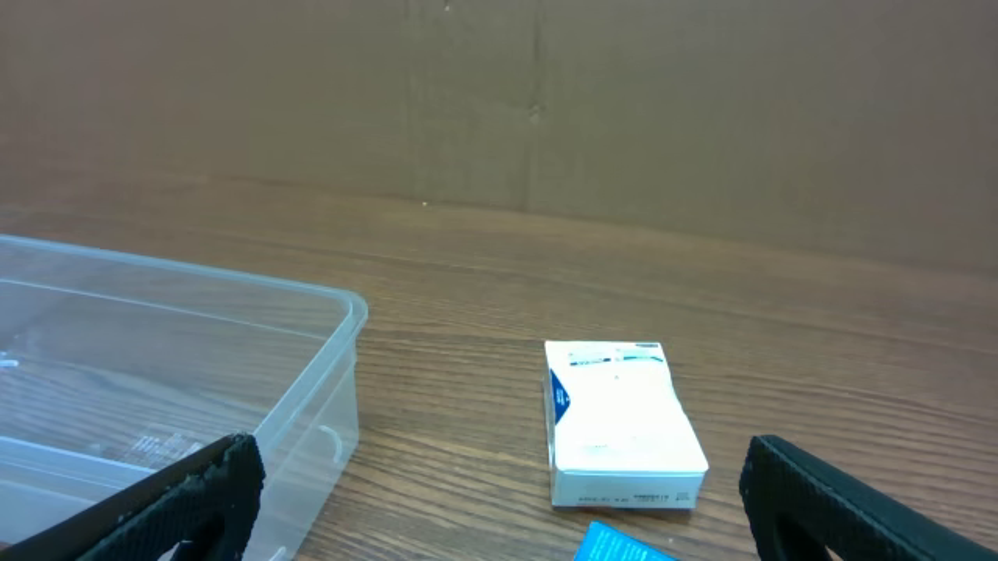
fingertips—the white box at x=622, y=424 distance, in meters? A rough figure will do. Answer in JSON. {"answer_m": 0.21}
